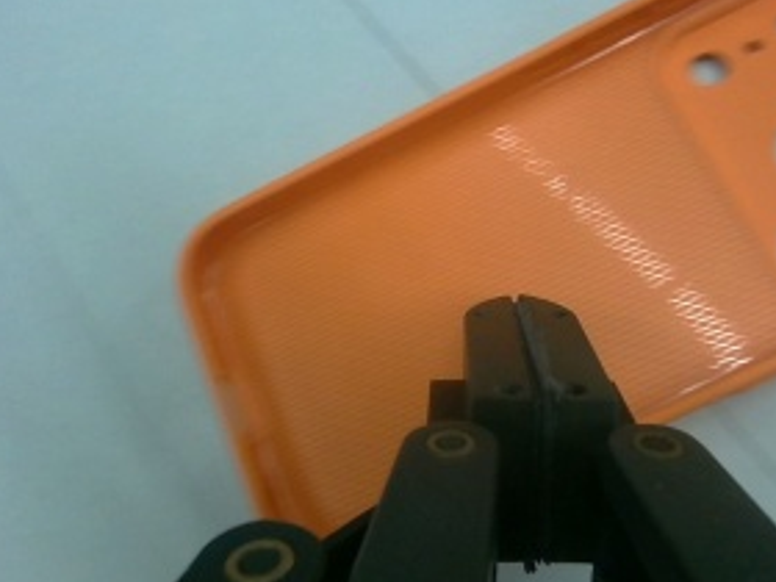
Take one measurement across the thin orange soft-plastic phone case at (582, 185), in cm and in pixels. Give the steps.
True size ≈ 8.0 cm
Endpoints: (521, 59), (691, 407)
Apparent size = √((691 − 521)² + (407 − 59)²) = 387 px
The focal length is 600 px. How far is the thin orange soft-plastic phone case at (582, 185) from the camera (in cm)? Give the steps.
Distance from the camera = focal length × true size ÷ apparent size = 600 × 8.0 ÷ 387 = 12.4 cm
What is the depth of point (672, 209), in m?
0.121
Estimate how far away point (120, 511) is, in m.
0.124
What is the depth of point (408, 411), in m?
0.121
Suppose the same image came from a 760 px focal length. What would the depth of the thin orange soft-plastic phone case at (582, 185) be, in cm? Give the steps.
Distance from the camera = focal length × true size ÷ apparent size = 760 × 8.0 ÷ 387 = 15.7 cm
